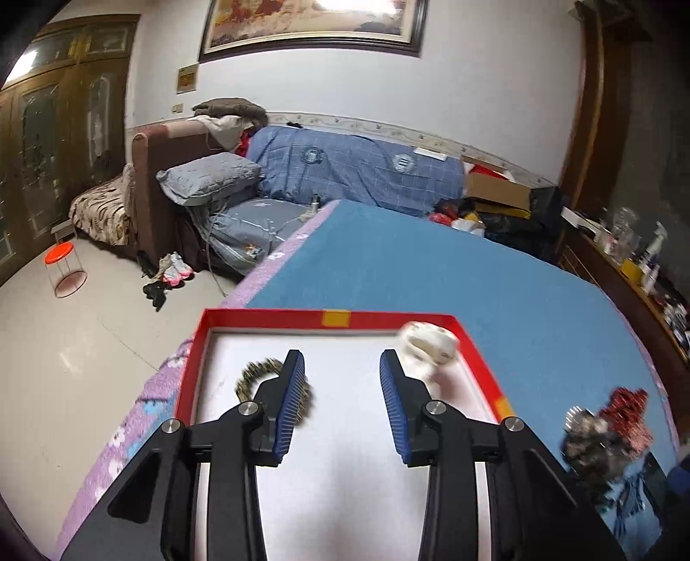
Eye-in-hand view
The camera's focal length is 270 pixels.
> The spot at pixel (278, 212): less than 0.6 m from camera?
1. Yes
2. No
2.
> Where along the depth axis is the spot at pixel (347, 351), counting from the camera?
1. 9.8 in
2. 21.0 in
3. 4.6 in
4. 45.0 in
1.
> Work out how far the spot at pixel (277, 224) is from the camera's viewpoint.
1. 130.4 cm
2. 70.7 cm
1.
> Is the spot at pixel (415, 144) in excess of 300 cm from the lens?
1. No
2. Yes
1.
